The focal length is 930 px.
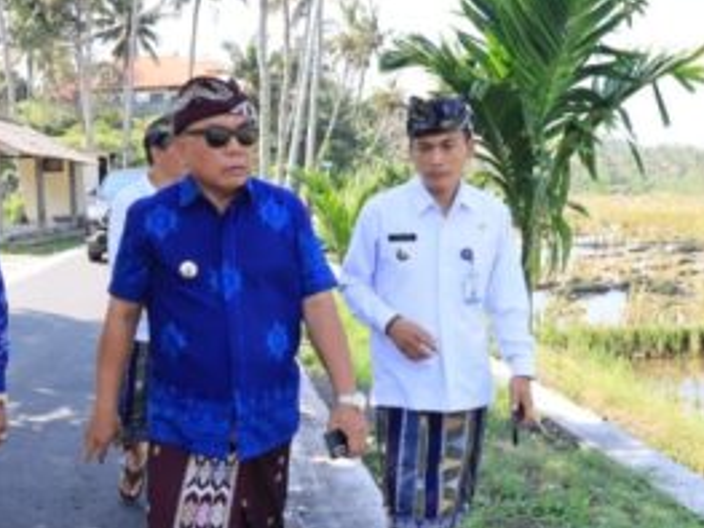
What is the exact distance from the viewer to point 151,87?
5993cm

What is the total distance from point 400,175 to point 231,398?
9.07 meters

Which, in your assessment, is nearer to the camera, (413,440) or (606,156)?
(413,440)

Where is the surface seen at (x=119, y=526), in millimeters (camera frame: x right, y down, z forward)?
(-1094, 1236, 4217)

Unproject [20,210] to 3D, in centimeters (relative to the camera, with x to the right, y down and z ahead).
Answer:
(-1043, -170, 2816)

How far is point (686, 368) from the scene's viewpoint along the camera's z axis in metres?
13.4

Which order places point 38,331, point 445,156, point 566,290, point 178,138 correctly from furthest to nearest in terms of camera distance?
point 566,290
point 38,331
point 445,156
point 178,138

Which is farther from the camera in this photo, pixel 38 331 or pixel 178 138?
pixel 38 331

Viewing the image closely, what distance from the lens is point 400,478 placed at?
303 cm

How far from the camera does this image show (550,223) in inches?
224

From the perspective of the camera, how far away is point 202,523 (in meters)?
2.52

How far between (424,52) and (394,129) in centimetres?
3907

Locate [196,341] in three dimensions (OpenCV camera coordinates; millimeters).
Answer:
(-422, 211, 2476)

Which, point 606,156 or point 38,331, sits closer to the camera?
point 606,156

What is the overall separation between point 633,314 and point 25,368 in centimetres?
1112

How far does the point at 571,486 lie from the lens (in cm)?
493

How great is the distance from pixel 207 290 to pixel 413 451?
97 cm

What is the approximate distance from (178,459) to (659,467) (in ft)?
12.2

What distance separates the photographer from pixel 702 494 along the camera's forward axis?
16.5ft

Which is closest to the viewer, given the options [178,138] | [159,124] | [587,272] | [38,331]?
[178,138]

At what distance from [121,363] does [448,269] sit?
113 centimetres

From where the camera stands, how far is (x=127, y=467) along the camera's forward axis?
4528 millimetres

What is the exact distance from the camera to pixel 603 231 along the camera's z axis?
3724cm
